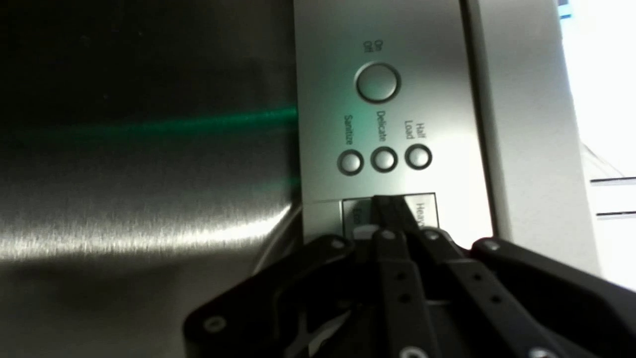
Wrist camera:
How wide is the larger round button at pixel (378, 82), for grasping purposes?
Roughly 21 millimeters
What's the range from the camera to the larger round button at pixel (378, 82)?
Roughly 189 millimeters
